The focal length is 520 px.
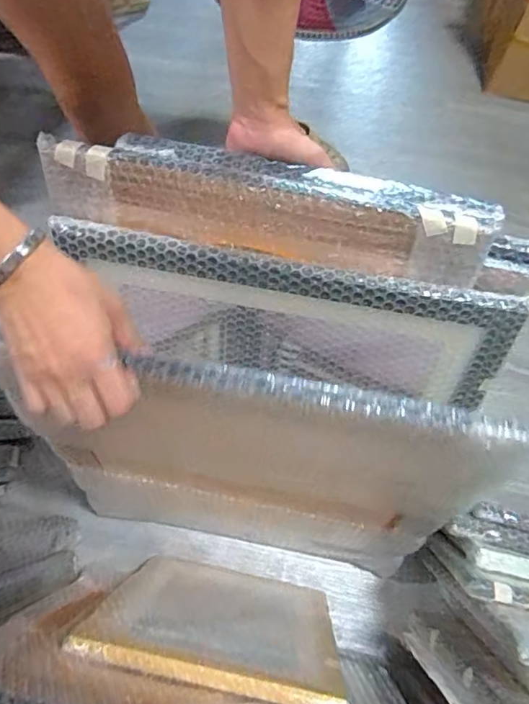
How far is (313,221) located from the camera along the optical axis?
453mm

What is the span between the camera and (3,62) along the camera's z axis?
129.6 cm

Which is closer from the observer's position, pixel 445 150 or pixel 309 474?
pixel 309 474

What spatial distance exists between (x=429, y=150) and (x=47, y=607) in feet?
3.796

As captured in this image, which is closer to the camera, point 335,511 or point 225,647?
point 225,647

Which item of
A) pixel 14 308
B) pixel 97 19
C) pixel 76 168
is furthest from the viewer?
pixel 97 19

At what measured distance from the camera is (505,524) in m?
0.657

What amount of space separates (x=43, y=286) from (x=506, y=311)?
390 mm

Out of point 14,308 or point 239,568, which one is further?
point 239,568

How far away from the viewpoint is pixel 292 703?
1.627 feet

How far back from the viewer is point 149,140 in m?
0.514

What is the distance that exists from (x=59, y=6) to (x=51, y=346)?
14.80 inches

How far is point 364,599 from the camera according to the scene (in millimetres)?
829

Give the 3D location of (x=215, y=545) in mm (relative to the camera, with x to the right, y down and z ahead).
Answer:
(-76, 300, 845)

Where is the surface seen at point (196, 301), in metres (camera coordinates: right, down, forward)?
(-0.070, -0.054, 0.532)

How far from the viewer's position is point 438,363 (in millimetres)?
529

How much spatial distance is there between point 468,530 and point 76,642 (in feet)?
1.474

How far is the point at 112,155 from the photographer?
1.510 ft

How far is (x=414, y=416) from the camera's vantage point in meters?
0.403

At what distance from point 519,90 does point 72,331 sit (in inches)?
48.76

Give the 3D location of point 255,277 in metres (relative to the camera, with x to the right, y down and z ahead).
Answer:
(-0.008, -0.073, 0.490)

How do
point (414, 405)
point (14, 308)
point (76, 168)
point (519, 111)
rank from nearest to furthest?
point (14, 308) → point (414, 405) → point (76, 168) → point (519, 111)

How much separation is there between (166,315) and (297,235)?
169 mm
